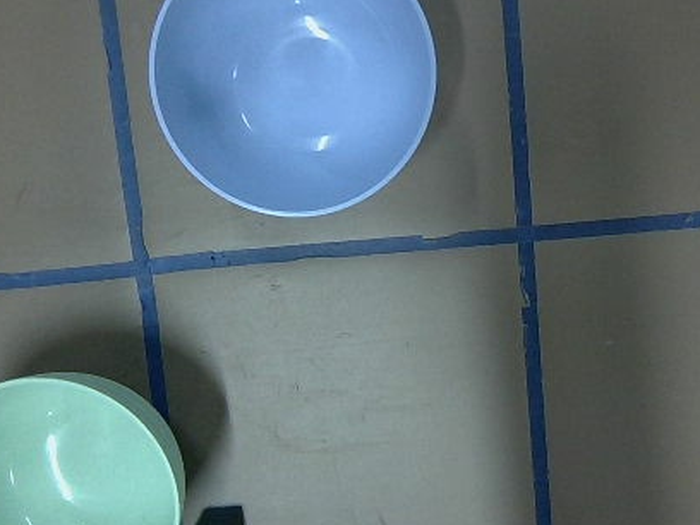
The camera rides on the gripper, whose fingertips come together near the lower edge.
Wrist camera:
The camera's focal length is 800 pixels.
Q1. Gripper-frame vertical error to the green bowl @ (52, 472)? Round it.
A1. The gripper should go 5 inches down.

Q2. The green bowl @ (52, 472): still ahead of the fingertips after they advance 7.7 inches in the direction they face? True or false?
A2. True.

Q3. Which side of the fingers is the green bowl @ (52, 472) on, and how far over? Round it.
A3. It comes to 10 inches to the left.

